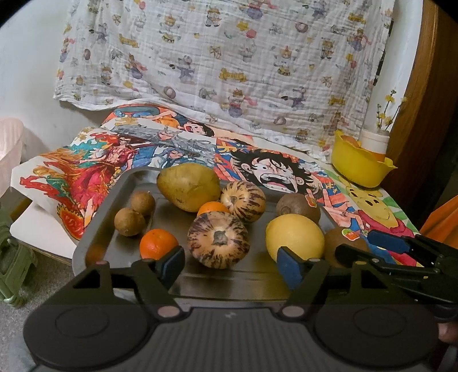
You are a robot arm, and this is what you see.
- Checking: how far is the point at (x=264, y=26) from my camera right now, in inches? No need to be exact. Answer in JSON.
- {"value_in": 16}
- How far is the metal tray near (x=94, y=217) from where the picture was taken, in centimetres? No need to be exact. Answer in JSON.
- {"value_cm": 17}
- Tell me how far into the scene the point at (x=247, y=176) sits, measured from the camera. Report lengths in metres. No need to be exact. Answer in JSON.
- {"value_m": 0.37}
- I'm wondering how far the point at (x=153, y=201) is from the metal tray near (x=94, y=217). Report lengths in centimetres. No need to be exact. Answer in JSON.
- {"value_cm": 7}
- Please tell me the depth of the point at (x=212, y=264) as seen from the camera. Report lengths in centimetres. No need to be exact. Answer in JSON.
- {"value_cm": 16}
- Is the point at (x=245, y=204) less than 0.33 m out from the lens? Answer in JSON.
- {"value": true}
